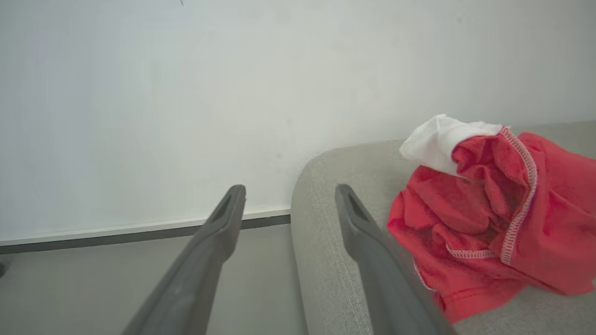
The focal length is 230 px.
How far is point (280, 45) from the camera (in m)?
0.437
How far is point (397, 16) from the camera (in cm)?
42.5
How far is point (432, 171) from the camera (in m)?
0.229
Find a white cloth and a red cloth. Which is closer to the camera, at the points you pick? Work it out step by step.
White cloth: pixel (427, 148), depth: about 21.4 cm
Red cloth: pixel (493, 228), depth: about 17.4 cm
Compare the depths: 17.4 < 21.4
Answer: red cloth
